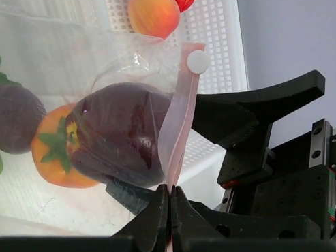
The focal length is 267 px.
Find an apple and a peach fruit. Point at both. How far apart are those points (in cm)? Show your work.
Apple: pixel (119, 136), depth ≈ 16.2 cm
Peach fruit: pixel (153, 11), depth ≈ 39.7 cm
Offset in the image plane ≈ 20.5 cm
Depth offset = 39.7 − 16.2 = 23.5 cm
Straight-line distance = √(offset in the image plane² + depth offset²) = √(20.5² + 23.5²) = 31.2 cm
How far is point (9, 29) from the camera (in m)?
0.27
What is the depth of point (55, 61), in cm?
29.9
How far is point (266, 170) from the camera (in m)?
0.19
